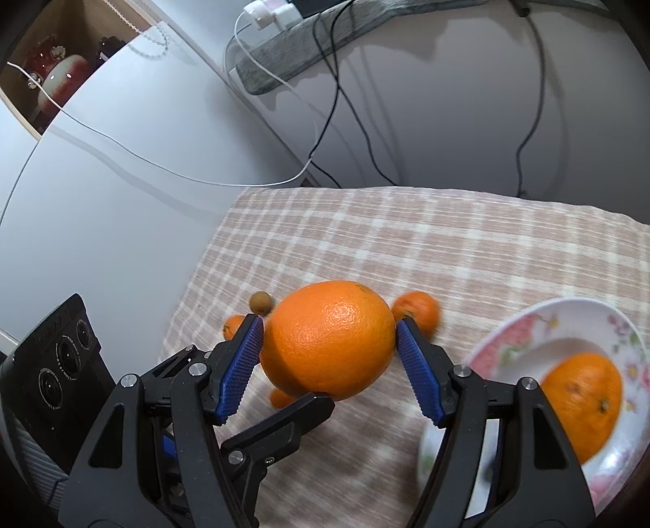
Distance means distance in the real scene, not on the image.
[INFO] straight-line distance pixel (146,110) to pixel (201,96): 0.110 m
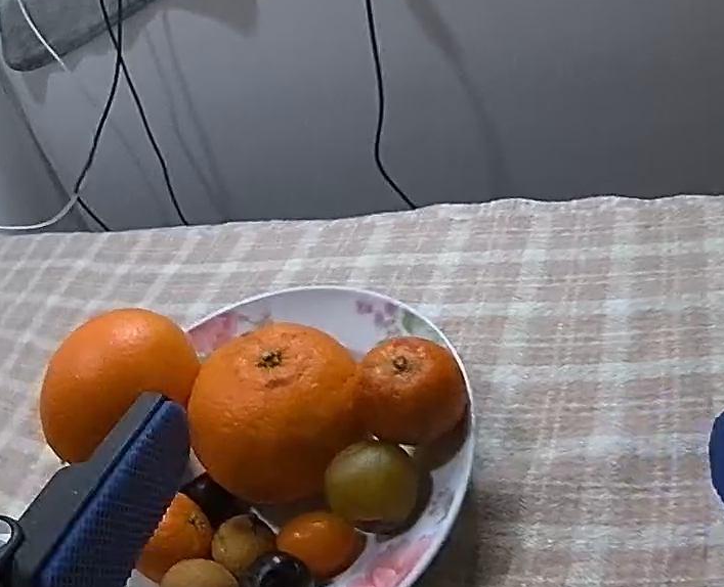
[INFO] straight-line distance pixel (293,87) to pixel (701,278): 0.378 m
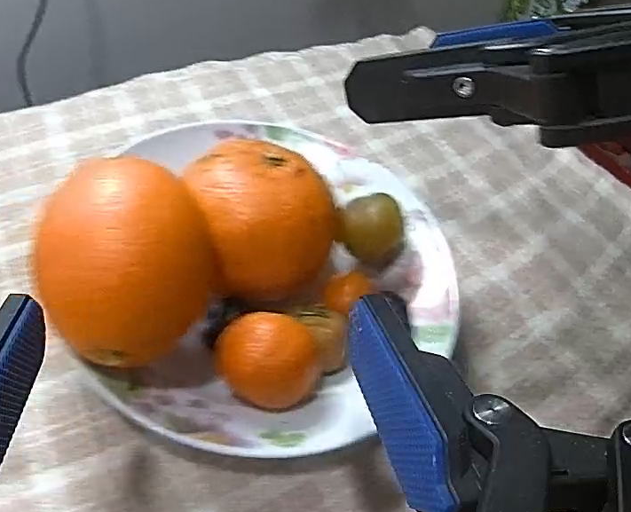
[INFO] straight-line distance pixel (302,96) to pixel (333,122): 0.033 m
